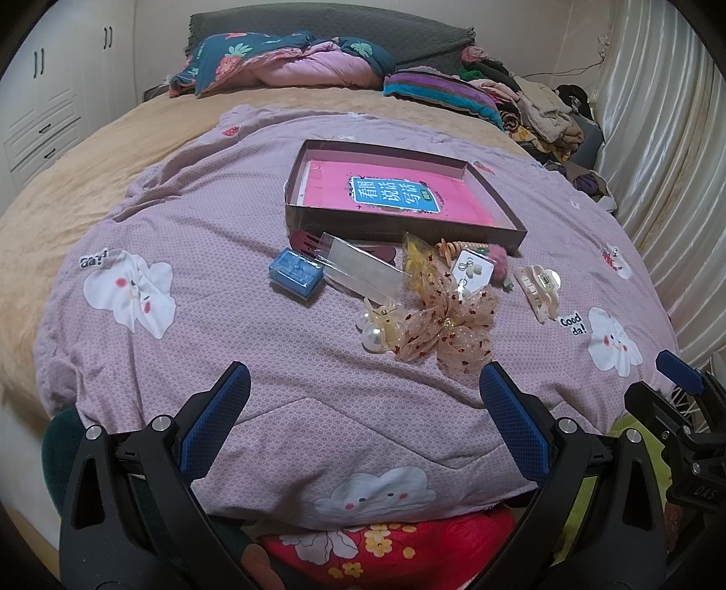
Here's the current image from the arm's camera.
<question>How far into the scene is pixel (405, 387), counting from the camera? A rough figure will do.</question>
<answer>About 20 centimetres.</answer>
<question>How far into the scene is pixel (325, 523), counting from the camera? A rough figure will do.</question>
<answer>About 18 centimetres.</answer>
<question>How far into the scene is pixel (465, 290), counting from the camera? A rough figure will do.</question>
<answer>About 26 centimetres.</answer>
<question>How far into the scene is pixel (377, 253), counting from the camera? A rough figure will do.</question>
<answer>About 27 centimetres.</answer>
<question>How far into the scene is pixel (167, 355), counting from the camera? A rough figure will do.</question>
<answer>About 19 centimetres.</answer>
<question>How far into the scene is pixel (161, 232), counting from the camera? A rough figure will do.</question>
<answer>About 27 centimetres.</answer>
<question>distance camera pixel (262, 432)
A rough figure will do.</question>
<answer>About 17 centimetres.</answer>
